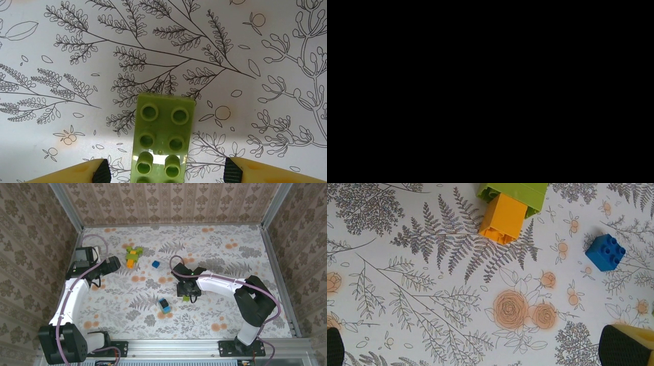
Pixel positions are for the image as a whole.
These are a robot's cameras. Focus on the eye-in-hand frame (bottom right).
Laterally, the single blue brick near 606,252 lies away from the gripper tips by 16 centimetres to the right.
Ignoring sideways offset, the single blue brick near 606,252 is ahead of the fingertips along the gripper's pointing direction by 20 centimetres.
